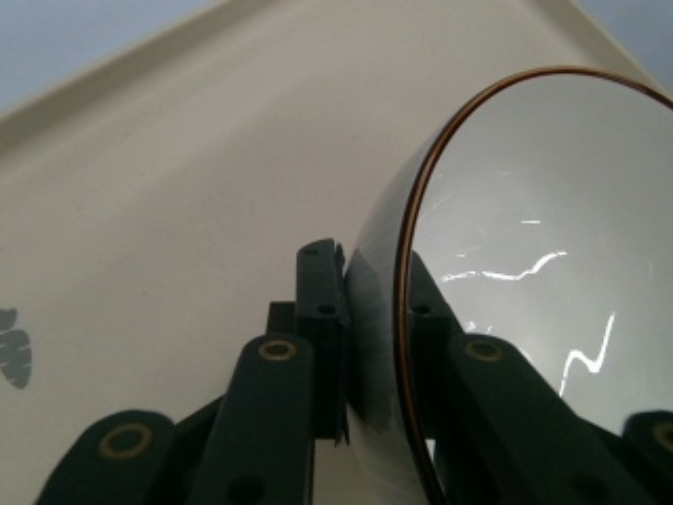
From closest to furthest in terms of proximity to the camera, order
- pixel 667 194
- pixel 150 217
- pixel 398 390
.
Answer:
1. pixel 398 390
2. pixel 667 194
3. pixel 150 217

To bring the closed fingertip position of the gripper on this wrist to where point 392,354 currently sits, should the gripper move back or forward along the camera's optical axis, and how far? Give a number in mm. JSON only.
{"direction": "back", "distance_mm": 50}

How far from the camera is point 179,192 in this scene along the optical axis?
0.13 metres

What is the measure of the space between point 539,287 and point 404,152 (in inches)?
2.76

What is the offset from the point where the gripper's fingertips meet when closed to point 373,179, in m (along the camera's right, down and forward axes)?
(0.009, -0.031, 0.043)

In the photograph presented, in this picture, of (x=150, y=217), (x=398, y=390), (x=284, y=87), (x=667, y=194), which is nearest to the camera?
(x=398, y=390)

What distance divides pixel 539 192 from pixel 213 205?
0.09 metres

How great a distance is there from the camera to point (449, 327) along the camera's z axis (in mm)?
66

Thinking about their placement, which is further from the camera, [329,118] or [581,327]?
[329,118]

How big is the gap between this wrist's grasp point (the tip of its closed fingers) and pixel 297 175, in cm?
4.9

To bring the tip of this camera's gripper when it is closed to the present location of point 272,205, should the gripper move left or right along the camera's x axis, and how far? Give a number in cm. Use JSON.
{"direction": "left", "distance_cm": 2.3}

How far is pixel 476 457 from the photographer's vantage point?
0.05m

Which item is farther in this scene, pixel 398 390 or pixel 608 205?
pixel 608 205

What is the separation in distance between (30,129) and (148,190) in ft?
0.11

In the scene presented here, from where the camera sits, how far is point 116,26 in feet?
0.47

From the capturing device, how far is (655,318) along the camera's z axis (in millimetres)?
112

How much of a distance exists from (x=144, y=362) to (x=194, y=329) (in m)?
0.01

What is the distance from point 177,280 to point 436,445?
8.6 cm

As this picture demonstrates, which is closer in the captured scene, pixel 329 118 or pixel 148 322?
pixel 148 322

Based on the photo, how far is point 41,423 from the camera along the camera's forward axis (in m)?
0.10

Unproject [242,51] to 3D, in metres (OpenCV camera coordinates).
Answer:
(-0.032, -0.069, 0.154)

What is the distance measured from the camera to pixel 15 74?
127mm

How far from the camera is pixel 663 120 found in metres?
0.10

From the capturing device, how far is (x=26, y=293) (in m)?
0.11

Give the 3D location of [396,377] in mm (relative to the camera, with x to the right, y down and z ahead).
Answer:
(8, 17, 62)

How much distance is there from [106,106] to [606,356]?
0.15 meters

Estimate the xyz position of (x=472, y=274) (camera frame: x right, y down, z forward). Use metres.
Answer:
(0.034, 0.006, 0.118)
